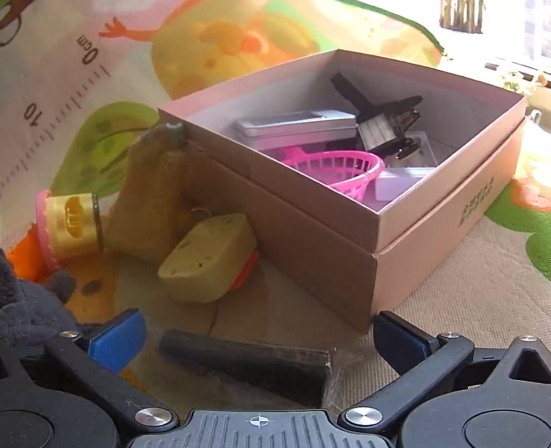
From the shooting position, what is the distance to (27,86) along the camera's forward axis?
0.344m

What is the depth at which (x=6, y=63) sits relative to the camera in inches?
13.58

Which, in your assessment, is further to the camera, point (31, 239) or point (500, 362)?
point (31, 239)

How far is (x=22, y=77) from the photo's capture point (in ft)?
1.130

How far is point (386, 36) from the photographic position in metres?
0.398

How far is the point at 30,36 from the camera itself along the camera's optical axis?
1.132 ft

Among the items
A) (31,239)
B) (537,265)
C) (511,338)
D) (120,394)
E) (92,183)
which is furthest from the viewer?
(92,183)

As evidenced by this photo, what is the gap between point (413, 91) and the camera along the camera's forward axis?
0.923ft

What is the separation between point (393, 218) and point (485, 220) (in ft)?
0.421

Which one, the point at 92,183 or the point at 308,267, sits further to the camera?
the point at 92,183

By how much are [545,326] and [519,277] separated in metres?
0.035

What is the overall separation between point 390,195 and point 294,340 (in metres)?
0.116

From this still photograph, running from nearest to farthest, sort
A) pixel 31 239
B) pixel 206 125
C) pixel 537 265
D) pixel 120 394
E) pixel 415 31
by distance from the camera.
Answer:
pixel 120 394 → pixel 537 265 → pixel 31 239 → pixel 206 125 → pixel 415 31

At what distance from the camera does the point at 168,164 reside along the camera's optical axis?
0.658ft

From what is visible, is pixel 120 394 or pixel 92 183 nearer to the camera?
pixel 120 394

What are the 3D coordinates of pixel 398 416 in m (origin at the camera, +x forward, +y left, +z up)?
(0.063, -0.026, -0.039)

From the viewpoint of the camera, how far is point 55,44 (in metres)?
0.343

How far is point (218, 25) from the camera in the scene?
0.366 meters

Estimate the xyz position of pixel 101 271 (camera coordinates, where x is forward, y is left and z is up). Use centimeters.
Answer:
(21.2, 11.3, -3.1)

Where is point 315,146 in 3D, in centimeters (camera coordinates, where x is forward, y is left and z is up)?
(25.8, -3.0, 5.6)

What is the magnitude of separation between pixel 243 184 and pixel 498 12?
199.2 centimetres

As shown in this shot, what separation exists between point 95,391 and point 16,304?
73mm

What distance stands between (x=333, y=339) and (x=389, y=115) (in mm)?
192
